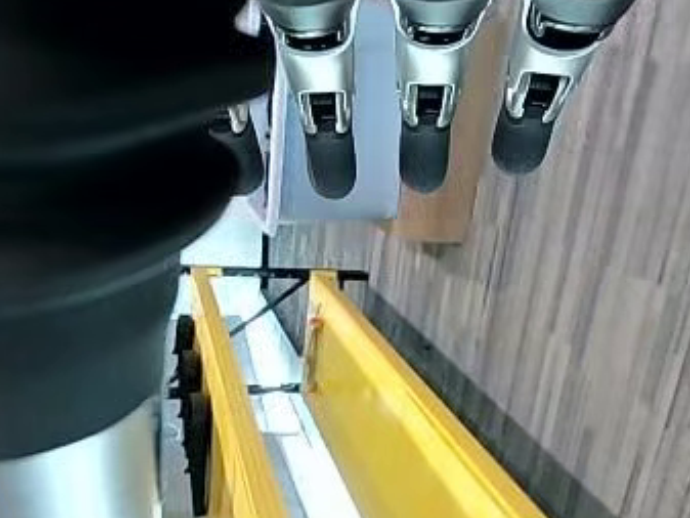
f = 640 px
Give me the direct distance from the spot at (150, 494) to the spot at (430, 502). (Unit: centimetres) Around 101.1 centimetres
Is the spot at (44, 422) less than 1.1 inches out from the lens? Nope
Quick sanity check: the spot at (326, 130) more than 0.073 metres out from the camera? Yep
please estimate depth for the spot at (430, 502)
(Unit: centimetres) Around 100.9 centimetres
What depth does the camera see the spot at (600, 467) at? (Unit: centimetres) Around 87.5 centimetres
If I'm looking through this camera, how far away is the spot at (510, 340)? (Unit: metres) Around 1.090 metres
